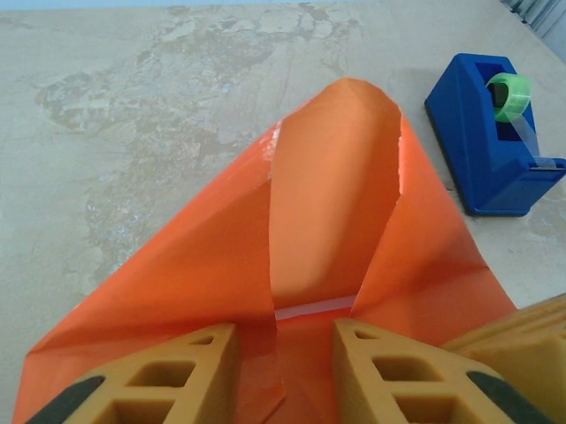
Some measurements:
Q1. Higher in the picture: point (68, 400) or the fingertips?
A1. the fingertips

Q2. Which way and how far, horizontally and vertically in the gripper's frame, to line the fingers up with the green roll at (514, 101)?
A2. right: 8.1 inches, then up: 1.0 inches

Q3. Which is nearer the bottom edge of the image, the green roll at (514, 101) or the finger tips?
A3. the finger tips

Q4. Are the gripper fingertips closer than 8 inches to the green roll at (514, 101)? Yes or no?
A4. no

